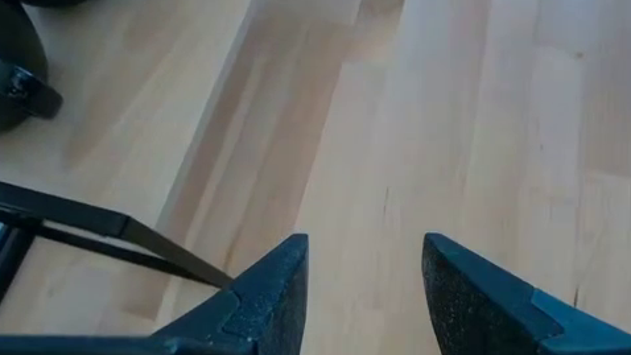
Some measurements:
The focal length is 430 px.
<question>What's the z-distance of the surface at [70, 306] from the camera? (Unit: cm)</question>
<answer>38.3 centimetres</answer>
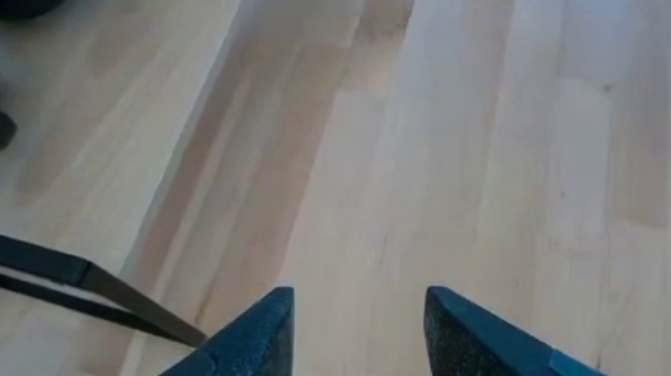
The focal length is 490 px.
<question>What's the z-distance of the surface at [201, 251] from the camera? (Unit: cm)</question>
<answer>39.4 centimetres</answer>
